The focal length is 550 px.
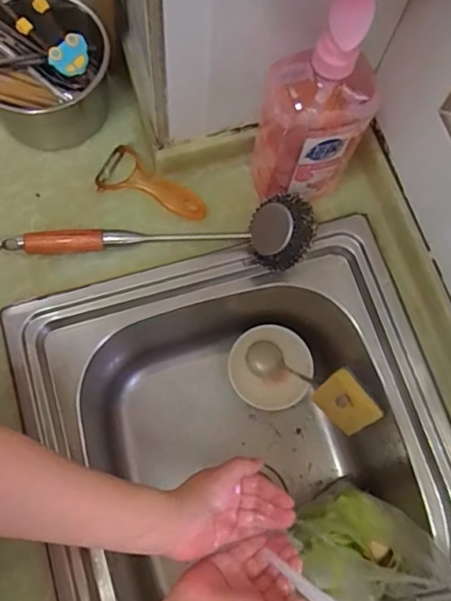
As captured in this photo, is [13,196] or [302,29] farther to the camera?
[13,196]

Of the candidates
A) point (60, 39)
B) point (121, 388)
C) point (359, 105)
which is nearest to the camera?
point (359, 105)

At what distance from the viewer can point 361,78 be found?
1.612 ft

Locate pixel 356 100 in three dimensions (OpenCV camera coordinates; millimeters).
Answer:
(116, -177, 487)

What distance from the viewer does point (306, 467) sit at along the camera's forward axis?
0.767m

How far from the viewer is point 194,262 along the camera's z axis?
62.3cm

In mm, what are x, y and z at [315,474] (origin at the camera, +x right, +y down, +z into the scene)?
(126, 244, 765)

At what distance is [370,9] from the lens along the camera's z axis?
0.400m

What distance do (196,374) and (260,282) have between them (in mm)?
208

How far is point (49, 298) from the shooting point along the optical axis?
594mm

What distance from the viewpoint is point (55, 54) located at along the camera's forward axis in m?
0.589

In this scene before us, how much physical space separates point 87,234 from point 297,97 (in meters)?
0.261

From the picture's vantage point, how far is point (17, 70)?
23.12 inches

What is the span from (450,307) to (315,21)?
1.060ft

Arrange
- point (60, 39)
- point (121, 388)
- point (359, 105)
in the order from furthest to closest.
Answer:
point (121, 388) > point (60, 39) > point (359, 105)

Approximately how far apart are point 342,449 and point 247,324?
22.8cm

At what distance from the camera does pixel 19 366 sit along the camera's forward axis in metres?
0.577

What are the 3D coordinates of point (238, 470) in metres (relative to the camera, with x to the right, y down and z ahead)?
(0.012, 0.153, 0.490)

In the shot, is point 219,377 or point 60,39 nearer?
point 60,39

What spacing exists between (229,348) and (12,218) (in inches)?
13.21

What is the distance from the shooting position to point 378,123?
61.1cm

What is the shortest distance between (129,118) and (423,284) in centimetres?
40.2

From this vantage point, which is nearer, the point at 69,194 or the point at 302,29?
the point at 302,29
